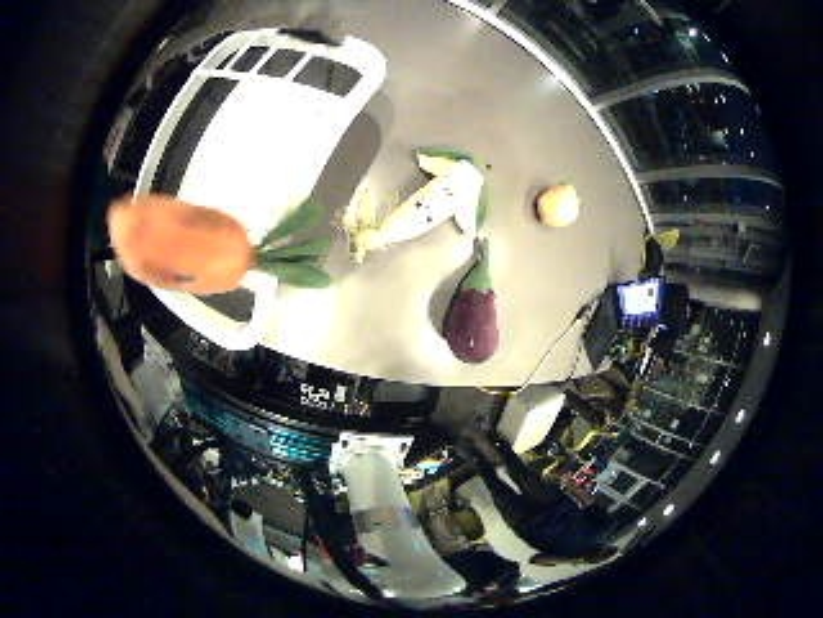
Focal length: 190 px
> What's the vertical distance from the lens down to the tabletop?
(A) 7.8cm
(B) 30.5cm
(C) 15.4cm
B
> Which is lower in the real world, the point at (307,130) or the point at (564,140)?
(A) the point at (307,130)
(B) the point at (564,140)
B
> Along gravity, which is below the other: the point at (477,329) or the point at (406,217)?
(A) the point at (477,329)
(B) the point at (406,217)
B
